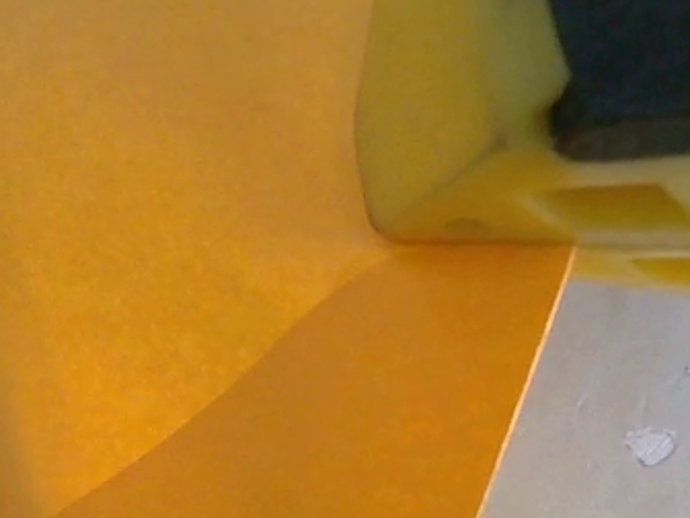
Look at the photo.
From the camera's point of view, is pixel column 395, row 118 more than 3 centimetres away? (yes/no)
Yes.
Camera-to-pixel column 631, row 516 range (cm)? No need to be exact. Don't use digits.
Fourteen centimetres.
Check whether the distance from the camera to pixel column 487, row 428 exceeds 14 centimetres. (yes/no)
No.
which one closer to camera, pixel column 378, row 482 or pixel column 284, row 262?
Pixel column 378, row 482.
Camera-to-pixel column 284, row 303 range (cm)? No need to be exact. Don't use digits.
Twelve centimetres.
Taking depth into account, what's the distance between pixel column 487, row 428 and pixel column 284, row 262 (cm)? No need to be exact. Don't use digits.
Five centimetres.
